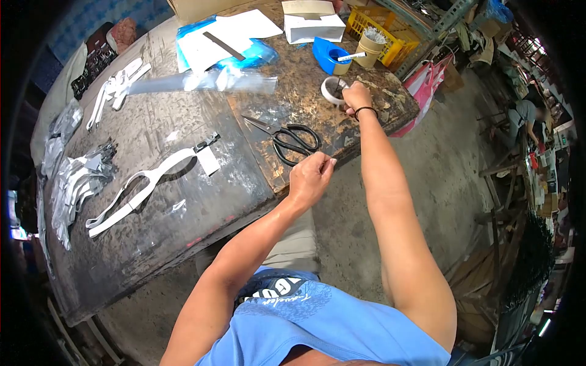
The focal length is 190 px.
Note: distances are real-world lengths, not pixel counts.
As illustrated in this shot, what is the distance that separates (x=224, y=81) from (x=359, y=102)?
419 millimetres

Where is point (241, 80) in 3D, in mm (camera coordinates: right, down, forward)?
(-166, -328, 499)

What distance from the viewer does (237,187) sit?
1.462 ft

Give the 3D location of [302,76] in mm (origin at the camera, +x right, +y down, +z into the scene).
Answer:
(23, -345, 515)

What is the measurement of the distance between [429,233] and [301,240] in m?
1.38

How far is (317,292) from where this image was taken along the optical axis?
292 millimetres

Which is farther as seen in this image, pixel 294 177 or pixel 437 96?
pixel 437 96

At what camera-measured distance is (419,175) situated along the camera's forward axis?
52.49 inches

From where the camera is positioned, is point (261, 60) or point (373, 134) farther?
point (261, 60)

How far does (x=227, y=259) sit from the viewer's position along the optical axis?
292mm

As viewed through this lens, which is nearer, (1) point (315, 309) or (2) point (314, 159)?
(1) point (315, 309)

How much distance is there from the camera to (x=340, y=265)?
117.8 centimetres

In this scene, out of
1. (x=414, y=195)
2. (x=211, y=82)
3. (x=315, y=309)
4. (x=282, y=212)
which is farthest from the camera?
(x=414, y=195)

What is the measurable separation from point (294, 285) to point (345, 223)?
984 mm

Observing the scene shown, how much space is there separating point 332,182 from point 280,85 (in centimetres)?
88.8

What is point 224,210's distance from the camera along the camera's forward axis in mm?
428

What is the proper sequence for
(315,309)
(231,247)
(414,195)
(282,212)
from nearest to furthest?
1. (315,309)
2. (231,247)
3. (282,212)
4. (414,195)

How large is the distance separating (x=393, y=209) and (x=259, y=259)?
25.6 centimetres

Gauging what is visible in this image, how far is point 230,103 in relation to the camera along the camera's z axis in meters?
0.49

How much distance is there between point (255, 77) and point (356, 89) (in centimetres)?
30.9

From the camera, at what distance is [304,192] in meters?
0.36

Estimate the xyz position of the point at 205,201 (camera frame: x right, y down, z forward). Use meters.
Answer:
(-0.224, 0.039, 0.434)

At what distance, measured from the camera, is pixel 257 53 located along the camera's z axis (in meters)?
0.50
